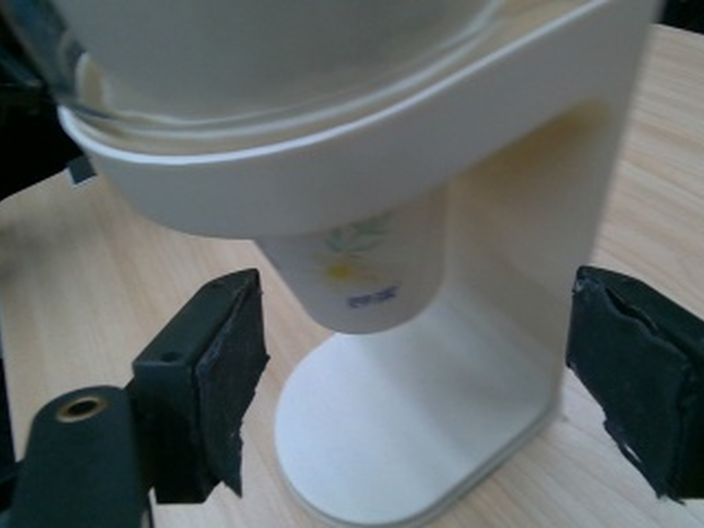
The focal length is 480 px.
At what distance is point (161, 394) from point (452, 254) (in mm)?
159

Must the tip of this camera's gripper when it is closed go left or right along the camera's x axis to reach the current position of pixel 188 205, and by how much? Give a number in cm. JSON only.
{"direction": "left", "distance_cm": 4.3}

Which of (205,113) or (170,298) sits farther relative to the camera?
(170,298)

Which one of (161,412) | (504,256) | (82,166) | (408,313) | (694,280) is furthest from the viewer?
(82,166)

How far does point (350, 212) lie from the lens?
0.081 meters

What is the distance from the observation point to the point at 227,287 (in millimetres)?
90

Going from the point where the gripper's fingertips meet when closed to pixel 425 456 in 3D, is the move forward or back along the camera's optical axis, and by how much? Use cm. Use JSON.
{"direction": "forward", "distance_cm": 9.6}

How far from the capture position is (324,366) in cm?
25.0

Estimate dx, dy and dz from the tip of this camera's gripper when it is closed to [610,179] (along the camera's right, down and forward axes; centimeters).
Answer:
(5.2, -2.8, 0.7)

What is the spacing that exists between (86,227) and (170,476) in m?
0.387

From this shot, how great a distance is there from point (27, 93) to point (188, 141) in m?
0.284

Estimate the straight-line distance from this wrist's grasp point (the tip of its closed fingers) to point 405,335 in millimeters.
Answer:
143

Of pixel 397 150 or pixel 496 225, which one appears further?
pixel 496 225

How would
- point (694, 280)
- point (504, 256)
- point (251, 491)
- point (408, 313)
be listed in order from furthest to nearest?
point (694, 280) > point (251, 491) > point (504, 256) > point (408, 313)

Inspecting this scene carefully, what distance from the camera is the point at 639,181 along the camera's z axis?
30.4cm

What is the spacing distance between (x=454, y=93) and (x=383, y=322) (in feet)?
0.275

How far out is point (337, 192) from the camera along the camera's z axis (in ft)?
0.257

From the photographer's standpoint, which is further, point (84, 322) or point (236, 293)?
point (84, 322)

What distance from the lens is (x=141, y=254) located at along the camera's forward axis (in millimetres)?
363

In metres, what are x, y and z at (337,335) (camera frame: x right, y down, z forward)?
(-0.007, 0.039, 0.262)

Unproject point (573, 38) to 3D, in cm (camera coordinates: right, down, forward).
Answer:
(3.9, -4.0, 8.2)

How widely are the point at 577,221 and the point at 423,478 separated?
0.130 metres

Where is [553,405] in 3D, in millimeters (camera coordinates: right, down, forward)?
(90, 63, 208)

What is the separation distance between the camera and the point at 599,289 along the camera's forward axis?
3.35 inches

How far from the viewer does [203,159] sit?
7.7 centimetres

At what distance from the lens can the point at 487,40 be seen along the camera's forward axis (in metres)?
0.078
